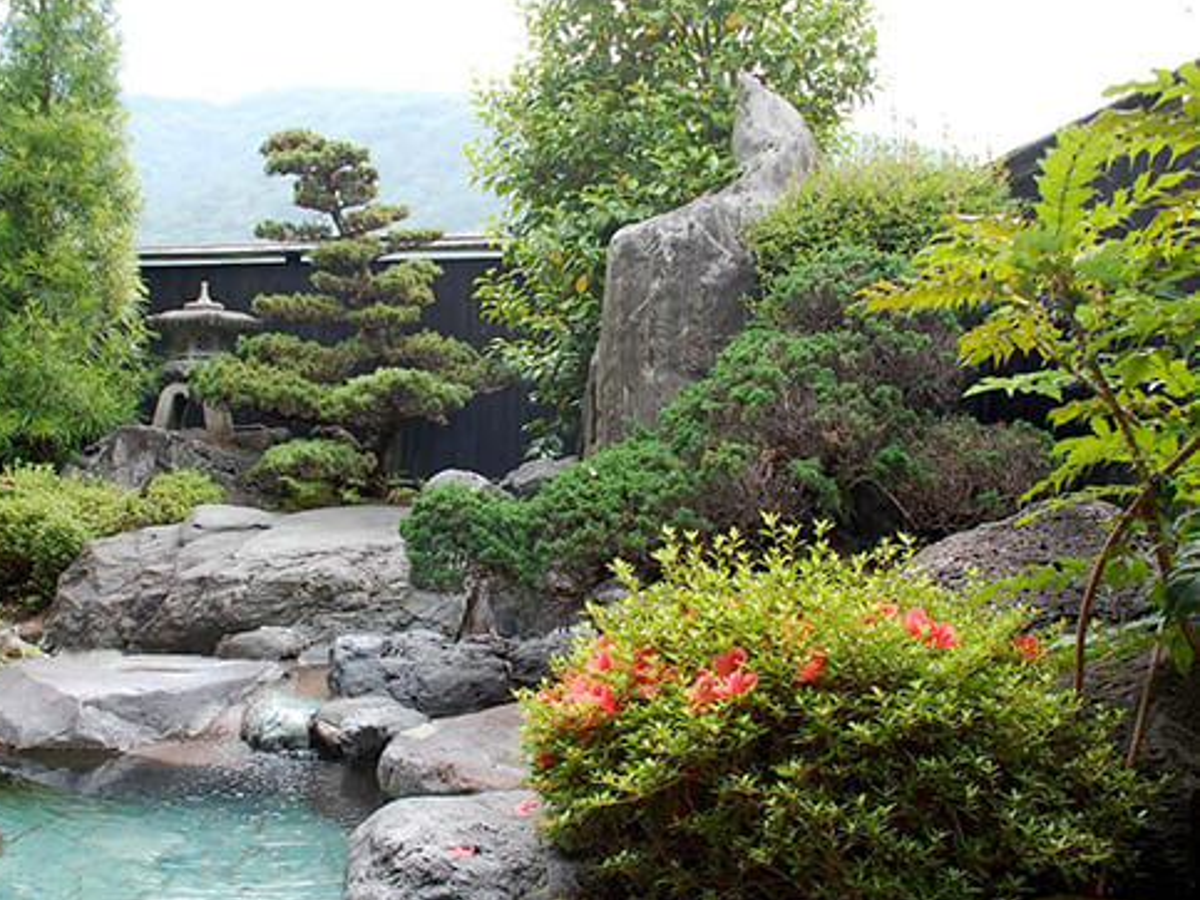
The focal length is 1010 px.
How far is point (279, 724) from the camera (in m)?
4.83
